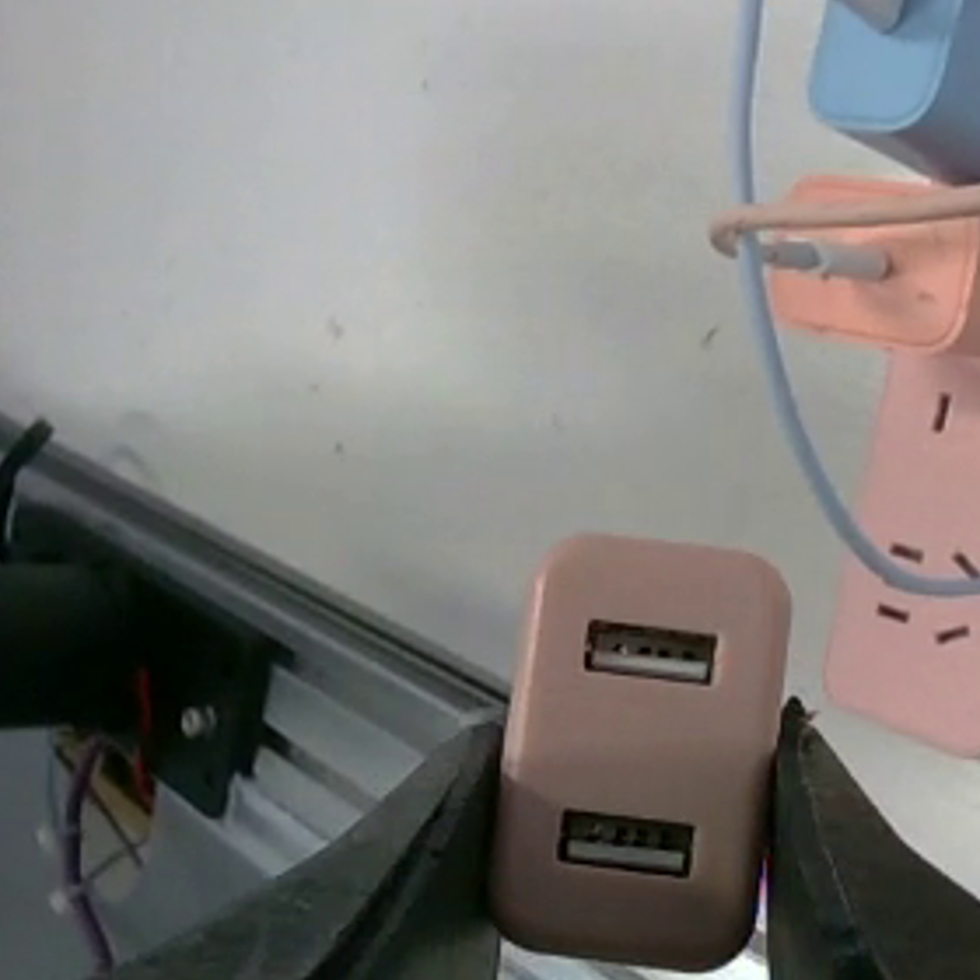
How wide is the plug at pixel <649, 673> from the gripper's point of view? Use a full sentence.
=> The breadth of the plug at pixel <649, 673> is about 1 inch.
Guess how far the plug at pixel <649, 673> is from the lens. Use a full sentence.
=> The z-distance from the camera to the plug at pixel <649, 673> is 5 inches.
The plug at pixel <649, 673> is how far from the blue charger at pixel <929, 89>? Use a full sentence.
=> Taking depth into account, the blue charger at pixel <929, 89> and the plug at pixel <649, 673> are 5 inches apart.
